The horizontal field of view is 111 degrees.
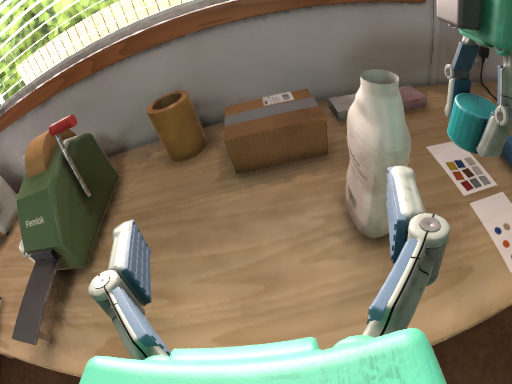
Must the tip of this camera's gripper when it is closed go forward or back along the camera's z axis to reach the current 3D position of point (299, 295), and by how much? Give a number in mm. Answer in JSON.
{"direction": "forward", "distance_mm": 221}

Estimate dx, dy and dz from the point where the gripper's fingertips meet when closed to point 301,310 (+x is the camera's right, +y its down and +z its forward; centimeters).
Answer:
(6.0, 15.0, 20.4)

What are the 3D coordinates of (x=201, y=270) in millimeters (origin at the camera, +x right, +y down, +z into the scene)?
(-88, 127, 411)

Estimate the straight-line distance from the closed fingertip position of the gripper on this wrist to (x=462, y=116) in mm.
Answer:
192

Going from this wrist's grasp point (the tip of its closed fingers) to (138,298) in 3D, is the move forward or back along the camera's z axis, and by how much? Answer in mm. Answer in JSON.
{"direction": "back", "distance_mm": 27}

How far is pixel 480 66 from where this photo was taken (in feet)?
2.019

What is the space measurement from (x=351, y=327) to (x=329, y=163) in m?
0.323

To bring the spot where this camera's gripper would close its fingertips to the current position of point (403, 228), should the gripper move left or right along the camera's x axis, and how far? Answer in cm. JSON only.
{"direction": "right", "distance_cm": 5.0}

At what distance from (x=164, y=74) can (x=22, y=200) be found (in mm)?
468

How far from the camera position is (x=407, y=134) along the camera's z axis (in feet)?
0.844

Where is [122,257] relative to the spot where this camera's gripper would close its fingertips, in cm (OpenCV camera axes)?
(-5.8, 1.7, -2.7)

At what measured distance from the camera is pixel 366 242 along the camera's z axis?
1.243 feet

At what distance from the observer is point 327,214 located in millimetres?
434

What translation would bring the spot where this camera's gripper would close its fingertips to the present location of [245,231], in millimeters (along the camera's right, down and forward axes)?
(-19, 57, 321)

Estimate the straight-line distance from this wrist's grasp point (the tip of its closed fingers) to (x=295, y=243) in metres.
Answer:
0.297

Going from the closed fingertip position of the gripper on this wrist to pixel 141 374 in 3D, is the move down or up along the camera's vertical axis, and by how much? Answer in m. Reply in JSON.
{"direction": "down", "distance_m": 0.024}

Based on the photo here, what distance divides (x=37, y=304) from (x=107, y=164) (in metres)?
0.383

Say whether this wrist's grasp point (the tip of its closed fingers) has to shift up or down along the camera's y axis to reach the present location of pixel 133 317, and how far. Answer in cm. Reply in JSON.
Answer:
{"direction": "down", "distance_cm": 2.9}

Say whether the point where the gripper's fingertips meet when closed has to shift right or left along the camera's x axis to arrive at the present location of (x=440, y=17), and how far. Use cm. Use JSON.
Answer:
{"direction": "right", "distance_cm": 13.2}

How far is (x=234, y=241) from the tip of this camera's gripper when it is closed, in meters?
0.322
